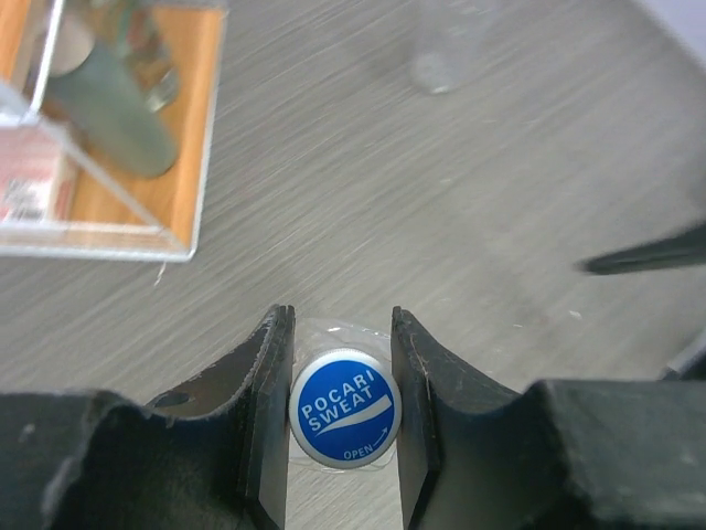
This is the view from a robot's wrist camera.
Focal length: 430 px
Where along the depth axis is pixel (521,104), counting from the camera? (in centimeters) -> approx. 50.2 centimeters
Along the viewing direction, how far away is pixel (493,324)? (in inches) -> approx. 17.0 inches
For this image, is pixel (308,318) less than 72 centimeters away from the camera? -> yes
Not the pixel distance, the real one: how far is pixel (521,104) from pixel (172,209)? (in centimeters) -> approx. 40.5 centimeters
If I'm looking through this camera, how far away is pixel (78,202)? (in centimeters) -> approx. 42.6 centimeters
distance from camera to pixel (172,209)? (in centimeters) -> approx. 43.0 centimeters
